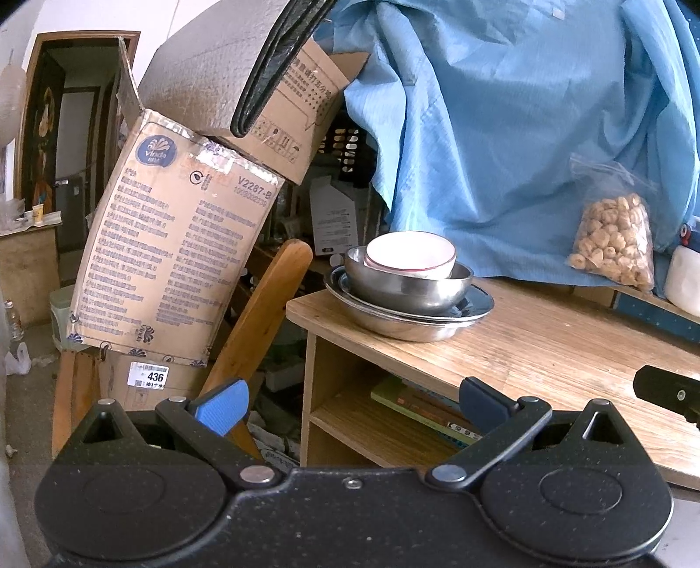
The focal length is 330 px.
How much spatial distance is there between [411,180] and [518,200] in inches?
8.68

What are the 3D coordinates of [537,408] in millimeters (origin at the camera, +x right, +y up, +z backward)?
(56, -33, -85)

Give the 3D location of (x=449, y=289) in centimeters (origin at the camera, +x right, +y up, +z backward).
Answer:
(8.1, 0.9, -27.1)

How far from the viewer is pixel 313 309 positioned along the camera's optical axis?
1.046 feet

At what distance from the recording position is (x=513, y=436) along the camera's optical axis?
0.235 feet

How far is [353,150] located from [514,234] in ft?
1.494

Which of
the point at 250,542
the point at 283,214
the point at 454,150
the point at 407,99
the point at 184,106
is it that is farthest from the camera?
the point at 283,214

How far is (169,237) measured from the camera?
0.326m

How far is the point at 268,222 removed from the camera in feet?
2.282

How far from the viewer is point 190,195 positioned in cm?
32.4

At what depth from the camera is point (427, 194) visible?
514 millimetres

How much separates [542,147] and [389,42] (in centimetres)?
30.6

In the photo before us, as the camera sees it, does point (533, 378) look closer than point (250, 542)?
No

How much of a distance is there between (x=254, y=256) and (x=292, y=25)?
1.177ft

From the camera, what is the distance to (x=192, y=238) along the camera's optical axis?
34.5cm

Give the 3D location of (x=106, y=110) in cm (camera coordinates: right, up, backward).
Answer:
(-301.2, 232.1, -260.2)

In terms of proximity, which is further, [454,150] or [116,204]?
[454,150]

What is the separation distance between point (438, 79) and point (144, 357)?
1.967 feet

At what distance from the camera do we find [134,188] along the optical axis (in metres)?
0.279

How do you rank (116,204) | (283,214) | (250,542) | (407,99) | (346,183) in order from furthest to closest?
(283,214) > (346,183) > (407,99) > (116,204) > (250,542)

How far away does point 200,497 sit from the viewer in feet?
0.157

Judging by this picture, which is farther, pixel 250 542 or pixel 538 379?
pixel 538 379

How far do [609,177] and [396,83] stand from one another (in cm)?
38.2
